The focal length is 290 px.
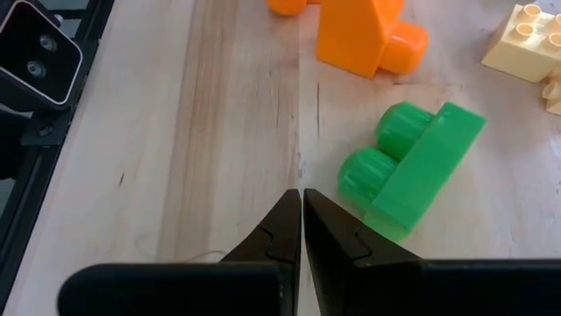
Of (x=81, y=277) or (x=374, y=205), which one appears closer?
(x=81, y=277)

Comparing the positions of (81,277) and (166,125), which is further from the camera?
(166,125)

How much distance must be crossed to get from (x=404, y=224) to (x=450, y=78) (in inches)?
4.22

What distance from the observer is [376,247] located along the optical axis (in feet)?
0.205

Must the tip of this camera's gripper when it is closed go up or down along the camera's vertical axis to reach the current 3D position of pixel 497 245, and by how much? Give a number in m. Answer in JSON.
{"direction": "down", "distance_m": 0.023}

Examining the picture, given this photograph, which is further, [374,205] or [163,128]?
[163,128]

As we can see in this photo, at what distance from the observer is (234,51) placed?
0.189 meters

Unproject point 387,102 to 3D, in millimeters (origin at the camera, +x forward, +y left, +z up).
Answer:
(166, -63, 31)

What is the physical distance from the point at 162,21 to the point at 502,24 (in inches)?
8.75

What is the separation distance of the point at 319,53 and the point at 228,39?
0.212 ft

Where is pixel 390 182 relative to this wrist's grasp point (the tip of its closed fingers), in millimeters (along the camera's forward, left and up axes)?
(11, -36, 7)

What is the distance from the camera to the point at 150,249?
142 millimetres

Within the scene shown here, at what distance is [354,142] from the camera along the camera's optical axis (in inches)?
6.21

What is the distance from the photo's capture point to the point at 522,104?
0.160 metres

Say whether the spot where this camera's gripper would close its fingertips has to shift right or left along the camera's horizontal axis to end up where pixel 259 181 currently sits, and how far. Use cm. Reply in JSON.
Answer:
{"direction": "left", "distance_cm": 2.1}

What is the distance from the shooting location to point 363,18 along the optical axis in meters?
0.143

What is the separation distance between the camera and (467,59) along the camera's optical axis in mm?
174

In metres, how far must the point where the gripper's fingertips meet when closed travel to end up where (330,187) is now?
0.043

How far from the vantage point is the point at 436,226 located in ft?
0.451

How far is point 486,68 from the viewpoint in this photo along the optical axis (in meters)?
0.171

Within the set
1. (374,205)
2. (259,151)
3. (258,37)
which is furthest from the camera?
(258,37)

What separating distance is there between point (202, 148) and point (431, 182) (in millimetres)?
117

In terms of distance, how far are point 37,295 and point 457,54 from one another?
26.6 centimetres

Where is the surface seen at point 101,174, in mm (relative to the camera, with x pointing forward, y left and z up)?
(160, 100, -10)

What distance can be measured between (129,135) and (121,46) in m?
0.074

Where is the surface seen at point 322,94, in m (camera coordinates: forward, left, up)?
(0.171, -0.026, 0.037)

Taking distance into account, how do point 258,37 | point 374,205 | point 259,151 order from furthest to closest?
point 258,37 → point 259,151 → point 374,205
